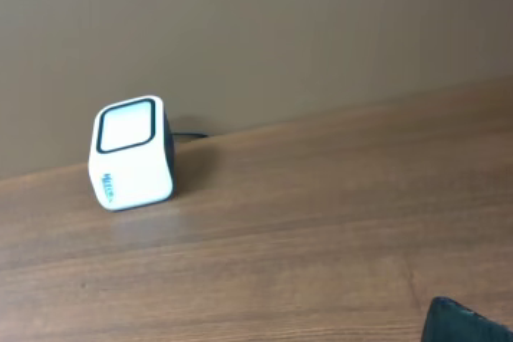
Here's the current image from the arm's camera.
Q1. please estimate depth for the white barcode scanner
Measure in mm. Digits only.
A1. 510

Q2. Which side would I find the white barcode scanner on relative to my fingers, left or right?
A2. left

